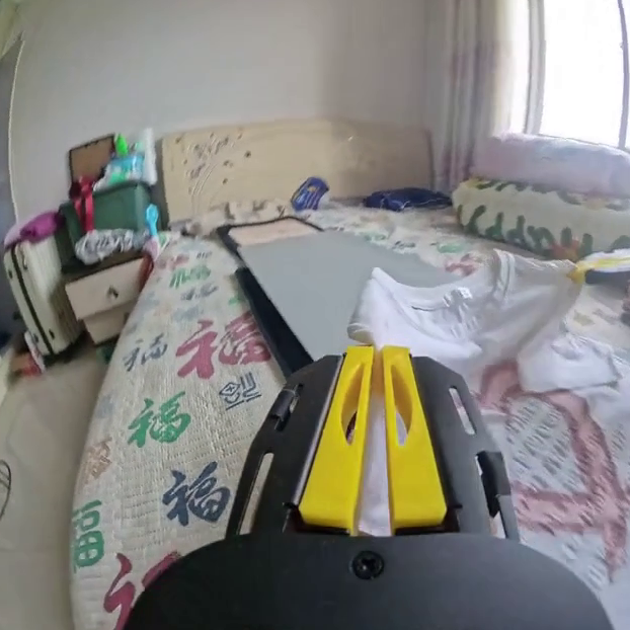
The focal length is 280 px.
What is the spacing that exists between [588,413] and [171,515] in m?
0.739

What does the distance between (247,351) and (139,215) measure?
1.853 metres

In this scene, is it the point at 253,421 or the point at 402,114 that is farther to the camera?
the point at 402,114

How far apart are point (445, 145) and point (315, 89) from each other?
4.684 feet

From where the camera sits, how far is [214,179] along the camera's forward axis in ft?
7.694

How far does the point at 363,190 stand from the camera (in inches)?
110.68

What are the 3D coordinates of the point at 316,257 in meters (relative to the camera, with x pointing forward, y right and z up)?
(1.273, 0.002, 0.256)

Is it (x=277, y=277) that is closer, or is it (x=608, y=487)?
(x=608, y=487)

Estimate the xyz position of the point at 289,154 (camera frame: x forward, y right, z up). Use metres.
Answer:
(2.489, -0.295, 1.500)

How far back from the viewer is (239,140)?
7.602ft

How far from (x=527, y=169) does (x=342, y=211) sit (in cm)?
148.0

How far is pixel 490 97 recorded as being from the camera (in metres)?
1.730

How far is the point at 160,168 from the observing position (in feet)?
7.155

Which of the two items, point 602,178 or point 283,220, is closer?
point 602,178

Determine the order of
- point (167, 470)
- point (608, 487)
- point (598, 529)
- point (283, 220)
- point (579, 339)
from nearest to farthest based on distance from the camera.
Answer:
point (598, 529) < point (608, 487) < point (167, 470) < point (579, 339) < point (283, 220)

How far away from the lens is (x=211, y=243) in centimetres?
182.2

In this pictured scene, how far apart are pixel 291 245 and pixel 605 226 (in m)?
1.601

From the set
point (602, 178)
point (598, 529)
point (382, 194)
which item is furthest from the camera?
point (382, 194)

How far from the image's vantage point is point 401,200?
8.025ft

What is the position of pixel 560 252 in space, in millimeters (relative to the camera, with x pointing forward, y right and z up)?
(1098, 1247, 366)

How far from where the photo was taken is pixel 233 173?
7.811 feet

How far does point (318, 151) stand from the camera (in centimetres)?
256.2

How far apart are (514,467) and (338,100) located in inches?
126.63
